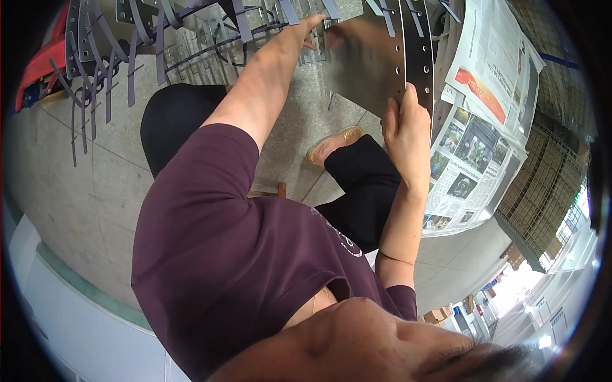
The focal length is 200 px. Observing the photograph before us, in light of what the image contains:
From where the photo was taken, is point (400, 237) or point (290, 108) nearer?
point (400, 237)

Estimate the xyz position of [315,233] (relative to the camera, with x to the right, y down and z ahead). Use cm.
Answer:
(1.6, 5.8, 24.5)

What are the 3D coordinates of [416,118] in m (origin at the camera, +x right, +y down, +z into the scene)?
(0.135, -0.082, 0.194)

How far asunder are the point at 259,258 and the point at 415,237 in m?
0.27

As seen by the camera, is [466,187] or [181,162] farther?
[466,187]

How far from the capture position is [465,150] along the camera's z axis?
448mm

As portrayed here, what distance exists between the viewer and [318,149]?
2.298 ft

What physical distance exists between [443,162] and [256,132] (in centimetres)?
53.7

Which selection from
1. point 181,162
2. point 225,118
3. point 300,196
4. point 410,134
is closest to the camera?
point 181,162

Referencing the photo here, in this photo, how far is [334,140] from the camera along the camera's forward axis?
0.70 metres

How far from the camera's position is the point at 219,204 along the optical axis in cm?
13.7

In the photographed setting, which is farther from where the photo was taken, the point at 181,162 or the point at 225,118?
the point at 225,118

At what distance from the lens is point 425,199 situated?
250mm

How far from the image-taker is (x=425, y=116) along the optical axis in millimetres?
198

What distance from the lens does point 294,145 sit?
2.465 feet

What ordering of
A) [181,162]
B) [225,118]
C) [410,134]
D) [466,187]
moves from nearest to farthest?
[181,162]
[225,118]
[410,134]
[466,187]

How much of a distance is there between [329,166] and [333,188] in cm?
30.0

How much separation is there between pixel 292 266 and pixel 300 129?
2.012 ft

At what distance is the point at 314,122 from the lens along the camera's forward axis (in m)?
0.71

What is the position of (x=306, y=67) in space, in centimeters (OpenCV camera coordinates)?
(1.0, -41.0, 57.8)

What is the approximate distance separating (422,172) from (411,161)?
0.95 inches

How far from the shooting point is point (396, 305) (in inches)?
9.49

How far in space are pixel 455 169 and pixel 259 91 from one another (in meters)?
0.60
